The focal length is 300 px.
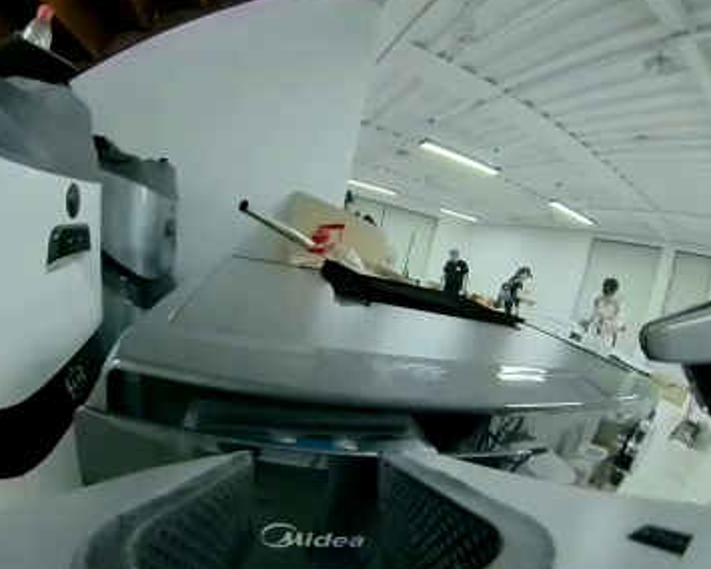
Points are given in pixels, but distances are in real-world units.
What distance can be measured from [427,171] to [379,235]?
133.18 inches

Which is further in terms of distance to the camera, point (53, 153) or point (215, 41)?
point (215, 41)

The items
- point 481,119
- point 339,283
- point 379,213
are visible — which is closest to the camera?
point 339,283

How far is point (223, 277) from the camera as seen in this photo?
35.2cm

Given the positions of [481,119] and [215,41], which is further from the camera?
[481,119]

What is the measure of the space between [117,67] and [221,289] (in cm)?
156.3

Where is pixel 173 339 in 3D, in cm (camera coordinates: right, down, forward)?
(-9.7, 2.9, 14.1)

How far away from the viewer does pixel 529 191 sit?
14.597 ft

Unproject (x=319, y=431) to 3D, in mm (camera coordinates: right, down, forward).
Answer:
(-16, 69, 132)

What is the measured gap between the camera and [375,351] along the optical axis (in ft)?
0.678

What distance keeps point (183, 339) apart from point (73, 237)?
1.296 feet

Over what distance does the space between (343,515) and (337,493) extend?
0.038 feet

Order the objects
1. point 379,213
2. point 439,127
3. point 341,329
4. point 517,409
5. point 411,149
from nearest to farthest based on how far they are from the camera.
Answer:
1. point 517,409
2. point 341,329
3. point 439,127
4. point 411,149
5. point 379,213

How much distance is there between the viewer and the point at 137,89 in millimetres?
1057

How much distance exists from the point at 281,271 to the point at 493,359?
37.3cm

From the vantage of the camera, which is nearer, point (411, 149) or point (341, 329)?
point (341, 329)

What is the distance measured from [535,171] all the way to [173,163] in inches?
164.40

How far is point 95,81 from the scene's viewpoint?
95.6 cm

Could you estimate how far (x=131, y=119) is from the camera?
1.084 meters

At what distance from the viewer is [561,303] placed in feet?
15.699

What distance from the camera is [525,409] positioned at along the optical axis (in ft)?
0.553

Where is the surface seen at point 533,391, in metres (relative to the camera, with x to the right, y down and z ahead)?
(0.127, 0.073, 0.193)

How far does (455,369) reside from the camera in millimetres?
205
